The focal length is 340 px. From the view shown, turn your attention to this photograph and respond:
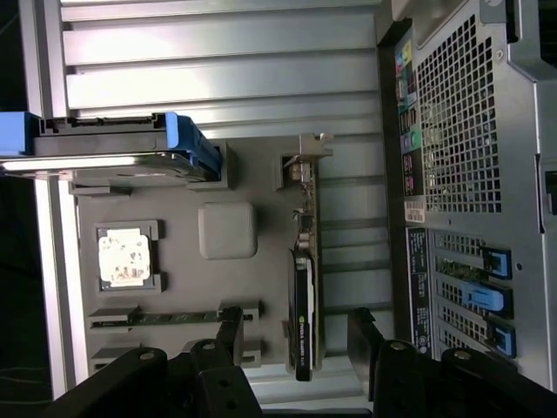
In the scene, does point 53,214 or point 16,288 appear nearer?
point 53,214

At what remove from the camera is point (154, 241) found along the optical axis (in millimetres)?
304

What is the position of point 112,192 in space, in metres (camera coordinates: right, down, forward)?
(-0.133, -0.017, 0.275)

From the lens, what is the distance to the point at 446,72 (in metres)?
0.223

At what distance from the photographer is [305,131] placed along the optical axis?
31.6 cm

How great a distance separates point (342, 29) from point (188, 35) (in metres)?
0.142

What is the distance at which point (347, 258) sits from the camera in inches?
12.56

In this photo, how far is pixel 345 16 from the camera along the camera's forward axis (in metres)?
0.313

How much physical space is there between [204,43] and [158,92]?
6.2cm

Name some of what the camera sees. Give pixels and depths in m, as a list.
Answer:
- grey tray (261, 279): 0.314 m
- blue carrier (113, 147): 0.161 m
- vented back panel (470, 131): 0.200 m

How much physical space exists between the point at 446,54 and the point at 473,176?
0.281 feet

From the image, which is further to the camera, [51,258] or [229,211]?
[51,258]

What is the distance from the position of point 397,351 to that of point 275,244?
0.716 feet

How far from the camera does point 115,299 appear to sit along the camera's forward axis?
12.04 inches

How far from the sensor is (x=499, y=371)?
8.8cm

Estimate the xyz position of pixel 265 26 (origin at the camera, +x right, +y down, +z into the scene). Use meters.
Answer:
(-0.011, -0.172, 0.313)

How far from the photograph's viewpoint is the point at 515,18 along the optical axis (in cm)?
16.6

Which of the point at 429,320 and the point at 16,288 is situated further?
the point at 16,288
